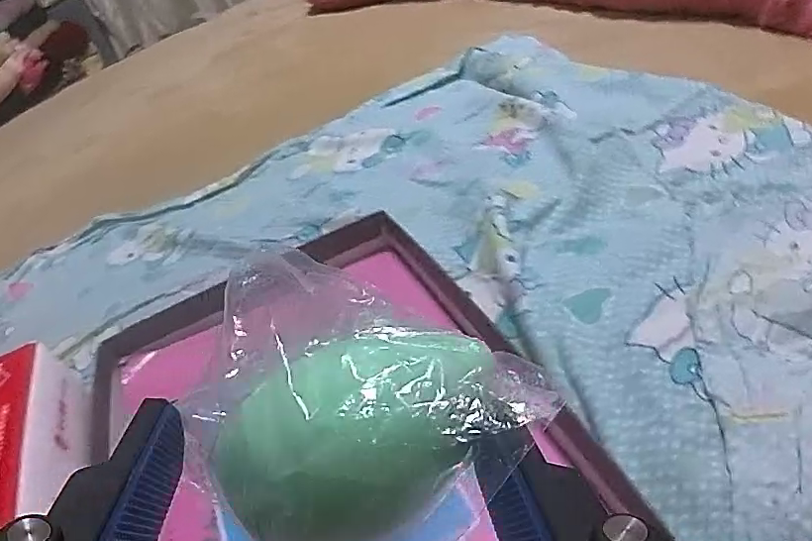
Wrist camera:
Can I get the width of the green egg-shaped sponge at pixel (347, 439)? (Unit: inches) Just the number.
1.4
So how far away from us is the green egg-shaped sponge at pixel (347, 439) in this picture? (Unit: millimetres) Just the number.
97
